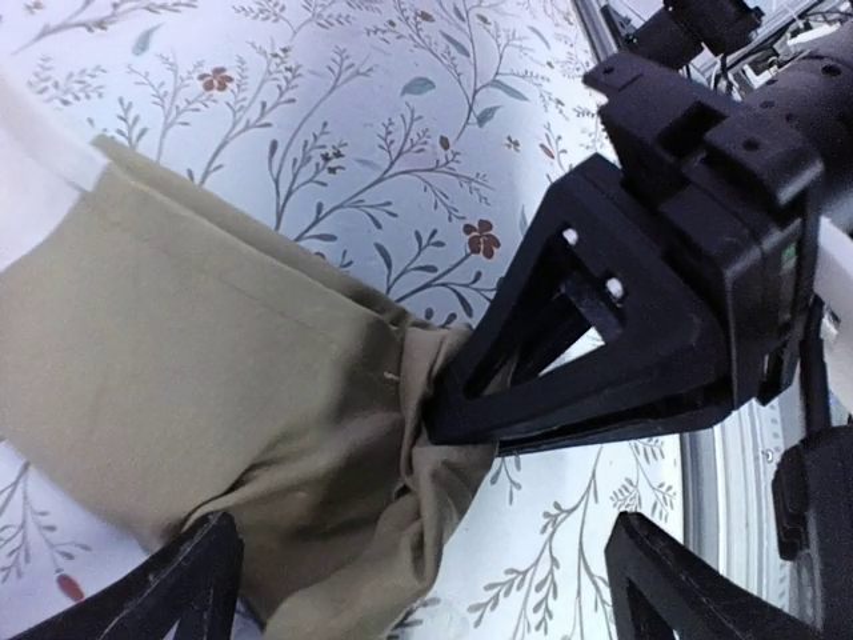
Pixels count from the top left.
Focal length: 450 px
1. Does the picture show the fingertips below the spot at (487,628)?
No.
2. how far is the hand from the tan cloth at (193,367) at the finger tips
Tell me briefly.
Right now, the tan cloth at (193,367) is 73 mm from the gripper tips.
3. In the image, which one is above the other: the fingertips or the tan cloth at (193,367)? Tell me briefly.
The tan cloth at (193,367) appears above the fingertips in the image.
